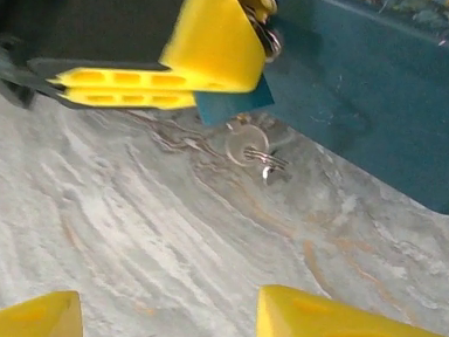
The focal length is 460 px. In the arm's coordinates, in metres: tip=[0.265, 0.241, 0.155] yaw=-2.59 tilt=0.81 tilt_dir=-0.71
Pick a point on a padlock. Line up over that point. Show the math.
Padlock: pixel (262, 7)
Going straight down, the gripper lands at: (257, 297)
Error right in the image ≈ 0.022 m
Error up in the image ≈ 0.091 m
Image right, in the arm's axes = (cos(yaw), sin(yaw)) = (cos(-2.59), sin(-2.59)) = (-0.852, -0.524)
Image up, in the arm's axes = (-sin(yaw), cos(yaw)) = (0.524, -0.852)
Move = error right × image right + error up × image up = 0.022 × (-0.852, -0.524) + 0.091 × (0.524, -0.852) = (0.029, -0.089) m
Target = tip + move = (0.265, 0.241) + (0.029, -0.089) = (0.294, 0.152) m
Length of the move = √(0.029² + (-0.089)²) = 0.094 m
Lined up already (within 0.02 m)? 0.094 ≥ 0.02, so no
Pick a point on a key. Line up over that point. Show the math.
Key: pixel (247, 146)
Going straight down, the gripper lands at: (257, 297)
Error right in the image ≈ 0.001 m
Error up in the image ≈ 0.076 m
Image right, in the arm's axes = (cos(yaw), sin(yaw)) = (cos(-2.59), sin(-2.59)) = (-0.852, -0.524)
Image up, in the arm's axes = (-sin(yaw), cos(yaw)) = (0.524, -0.852)
Move = error right × image right + error up × image up = 0.001 × (-0.852, -0.524) + 0.076 × (0.524, -0.852) = (0.039, -0.065) m
Target = tip + move = (0.265, 0.241) + (0.039, -0.065) = (0.304, 0.176) m
Length of the move = √(0.039² + (-0.065)²) = 0.076 m
Lined up already (within 0.02 m)? 0.076 ≥ 0.02, so no
